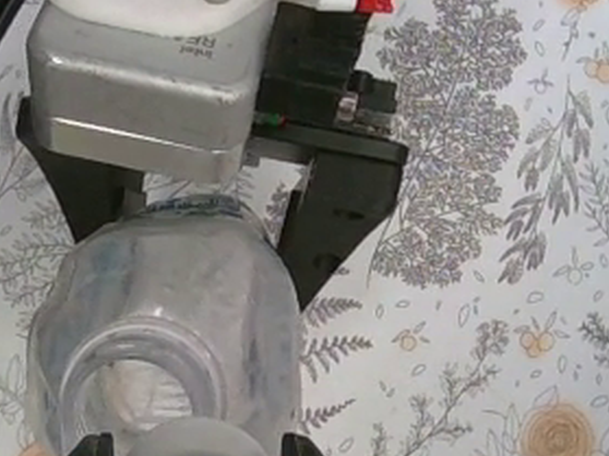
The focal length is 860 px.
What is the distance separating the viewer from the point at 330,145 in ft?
0.679

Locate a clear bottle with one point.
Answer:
[164, 337]

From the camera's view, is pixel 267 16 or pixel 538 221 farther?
pixel 538 221

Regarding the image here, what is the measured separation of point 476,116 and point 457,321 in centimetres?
10.4

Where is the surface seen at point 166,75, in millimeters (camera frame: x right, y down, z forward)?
(-24, -26, 152)

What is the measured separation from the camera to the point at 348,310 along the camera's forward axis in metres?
0.423

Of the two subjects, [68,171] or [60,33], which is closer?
[60,33]

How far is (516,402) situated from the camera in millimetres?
436

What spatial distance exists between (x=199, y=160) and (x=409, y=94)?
0.297 m

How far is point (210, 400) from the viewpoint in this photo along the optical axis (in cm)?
16.2

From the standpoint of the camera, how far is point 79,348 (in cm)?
16.9

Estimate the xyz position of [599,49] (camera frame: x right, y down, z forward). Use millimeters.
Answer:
(150, -90, 475)

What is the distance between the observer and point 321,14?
0.157 meters

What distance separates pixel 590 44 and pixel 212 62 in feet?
1.191

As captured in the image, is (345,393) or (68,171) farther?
(345,393)

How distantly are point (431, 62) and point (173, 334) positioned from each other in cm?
31.7

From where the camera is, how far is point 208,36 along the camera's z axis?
15.8cm

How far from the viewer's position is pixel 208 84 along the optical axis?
0.500 ft
